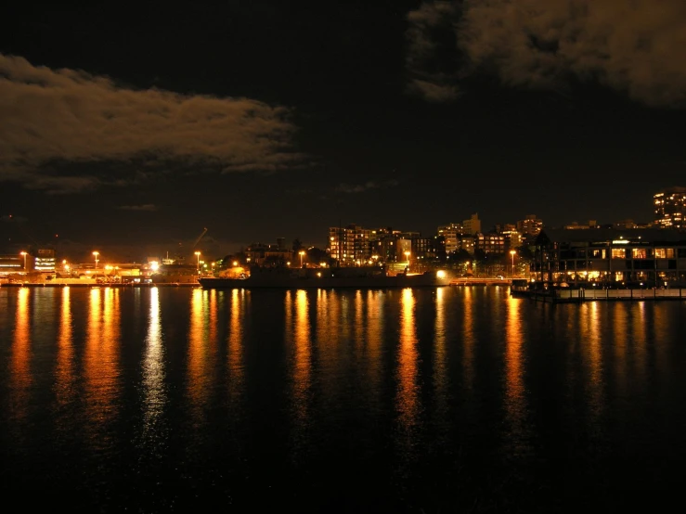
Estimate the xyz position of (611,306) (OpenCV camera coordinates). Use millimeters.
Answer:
(29119, 5391, 56469)

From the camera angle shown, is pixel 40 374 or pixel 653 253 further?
pixel 653 253

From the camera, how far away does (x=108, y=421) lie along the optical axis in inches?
600

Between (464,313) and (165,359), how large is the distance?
32582mm

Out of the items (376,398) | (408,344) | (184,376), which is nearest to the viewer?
(376,398)

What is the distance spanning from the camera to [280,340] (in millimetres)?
31422

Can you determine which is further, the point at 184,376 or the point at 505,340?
the point at 505,340

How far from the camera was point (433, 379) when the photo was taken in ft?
67.5

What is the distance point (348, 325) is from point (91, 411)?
79.9ft

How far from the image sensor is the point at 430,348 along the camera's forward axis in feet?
92.1

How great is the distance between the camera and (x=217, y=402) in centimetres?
1731

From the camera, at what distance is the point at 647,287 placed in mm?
72250

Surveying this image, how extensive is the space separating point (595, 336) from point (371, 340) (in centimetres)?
1437

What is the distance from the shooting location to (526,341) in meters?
30.6

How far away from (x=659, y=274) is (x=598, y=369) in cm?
6294

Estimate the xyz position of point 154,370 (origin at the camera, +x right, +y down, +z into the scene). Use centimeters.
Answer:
(-807, 487, 2227)

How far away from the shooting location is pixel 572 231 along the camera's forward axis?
3127 inches

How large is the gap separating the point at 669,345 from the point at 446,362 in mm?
14505

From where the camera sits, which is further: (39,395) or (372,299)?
(372,299)

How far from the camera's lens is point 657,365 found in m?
23.5

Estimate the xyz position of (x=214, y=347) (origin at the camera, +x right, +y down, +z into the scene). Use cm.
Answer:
(-703, 497, 2856)

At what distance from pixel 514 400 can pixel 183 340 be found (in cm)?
2103

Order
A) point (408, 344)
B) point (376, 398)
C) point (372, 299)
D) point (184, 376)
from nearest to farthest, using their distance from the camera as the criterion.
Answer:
point (376, 398), point (184, 376), point (408, 344), point (372, 299)
